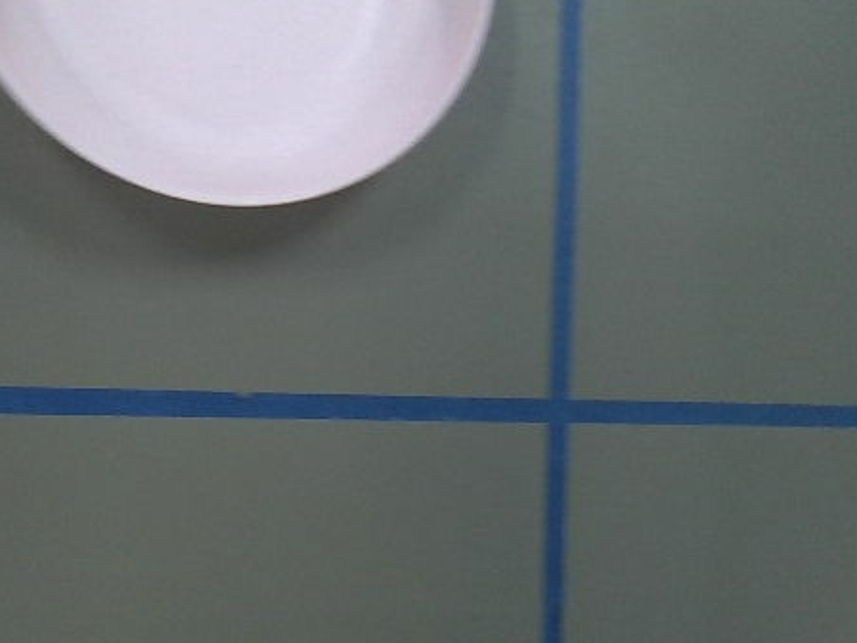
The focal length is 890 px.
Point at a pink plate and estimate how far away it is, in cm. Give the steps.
Location: (211, 88)
Edge pixels: (8, 90), (460, 90)
Apparent size = 460 − 8 = 452 px
True size ≈ 16.0 cm
Depth = focal length × true size / apparent size = 890 × 16.0 / 452 = 31.5 cm
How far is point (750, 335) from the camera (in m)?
0.394
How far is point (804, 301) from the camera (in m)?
0.401
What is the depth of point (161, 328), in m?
0.336
